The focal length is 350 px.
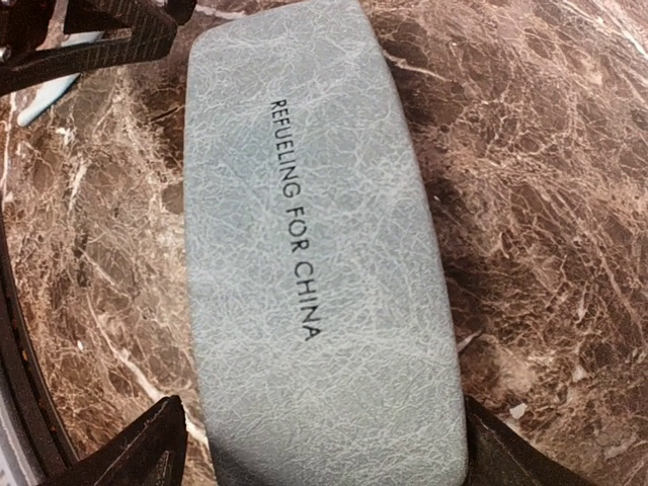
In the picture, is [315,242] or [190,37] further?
[190,37]

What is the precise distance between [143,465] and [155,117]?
152mm

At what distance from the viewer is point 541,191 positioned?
10.4 centimetres

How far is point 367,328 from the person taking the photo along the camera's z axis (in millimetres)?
75

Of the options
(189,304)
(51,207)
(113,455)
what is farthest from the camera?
(51,207)

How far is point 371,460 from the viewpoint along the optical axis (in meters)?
0.07

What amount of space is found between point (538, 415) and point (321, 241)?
0.301 feet

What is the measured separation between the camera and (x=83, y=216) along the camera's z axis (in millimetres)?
154

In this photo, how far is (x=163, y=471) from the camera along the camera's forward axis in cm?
7.9

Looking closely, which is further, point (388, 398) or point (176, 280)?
point (176, 280)

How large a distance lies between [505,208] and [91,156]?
20.1 cm

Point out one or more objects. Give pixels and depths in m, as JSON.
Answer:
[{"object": "case", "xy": [314, 253], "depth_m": 0.082}]

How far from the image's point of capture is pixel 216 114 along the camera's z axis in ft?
0.32

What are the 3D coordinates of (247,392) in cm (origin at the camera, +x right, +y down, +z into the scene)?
(-1.6, 3.6, 7.7)

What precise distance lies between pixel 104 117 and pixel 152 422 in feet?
0.56

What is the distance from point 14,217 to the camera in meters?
0.18

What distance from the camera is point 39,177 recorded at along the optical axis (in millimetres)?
175

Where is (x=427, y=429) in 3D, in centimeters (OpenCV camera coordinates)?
(2.5, 4.2, 6.8)
